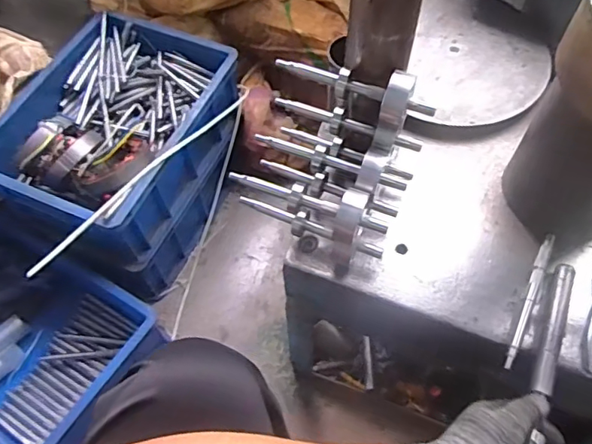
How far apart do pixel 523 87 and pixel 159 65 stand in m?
0.660

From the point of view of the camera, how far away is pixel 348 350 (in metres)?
0.941

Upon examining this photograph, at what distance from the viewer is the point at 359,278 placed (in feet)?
1.808

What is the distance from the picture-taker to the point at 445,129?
0.633m

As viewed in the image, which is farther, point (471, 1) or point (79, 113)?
point (79, 113)

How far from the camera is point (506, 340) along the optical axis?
509 mm

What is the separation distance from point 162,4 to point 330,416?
0.859 metres

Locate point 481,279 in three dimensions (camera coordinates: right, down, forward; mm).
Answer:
(201, 62, 553)

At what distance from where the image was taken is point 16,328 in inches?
38.32

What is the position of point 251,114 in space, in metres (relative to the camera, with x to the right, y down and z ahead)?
(-0.088, -0.215, 1.052)

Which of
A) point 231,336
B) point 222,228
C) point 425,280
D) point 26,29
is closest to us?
point 425,280

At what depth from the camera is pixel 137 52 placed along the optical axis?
3.345 ft

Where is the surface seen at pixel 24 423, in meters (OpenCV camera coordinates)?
(-0.465, 0.346, 0.922)

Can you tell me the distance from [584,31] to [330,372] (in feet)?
2.280

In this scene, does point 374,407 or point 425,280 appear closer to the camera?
point 425,280

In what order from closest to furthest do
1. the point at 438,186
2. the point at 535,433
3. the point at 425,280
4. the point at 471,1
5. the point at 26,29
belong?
the point at 535,433, the point at 425,280, the point at 438,186, the point at 471,1, the point at 26,29

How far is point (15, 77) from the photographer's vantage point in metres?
0.935

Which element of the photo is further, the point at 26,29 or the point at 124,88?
the point at 26,29

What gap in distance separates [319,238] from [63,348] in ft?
2.012

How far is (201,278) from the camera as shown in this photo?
105.9 cm

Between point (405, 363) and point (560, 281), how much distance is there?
0.410 m

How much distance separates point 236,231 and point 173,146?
289 mm

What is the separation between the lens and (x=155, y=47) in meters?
1.018
